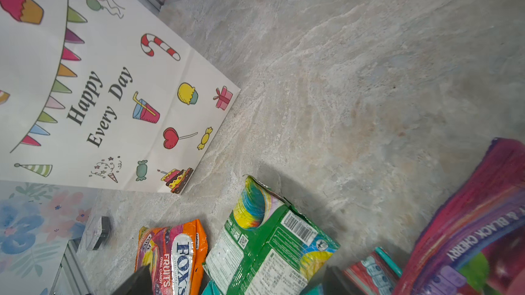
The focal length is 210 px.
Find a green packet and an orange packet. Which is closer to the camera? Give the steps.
Green packet: at (271, 248), depth ≈ 22.3 cm
Orange packet: at (171, 247), depth ≈ 32.3 cm
Depths: 22.3 < 32.3
Closer to the camera: green packet
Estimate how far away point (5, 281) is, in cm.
54.0
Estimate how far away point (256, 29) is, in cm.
35.3
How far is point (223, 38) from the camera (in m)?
0.40
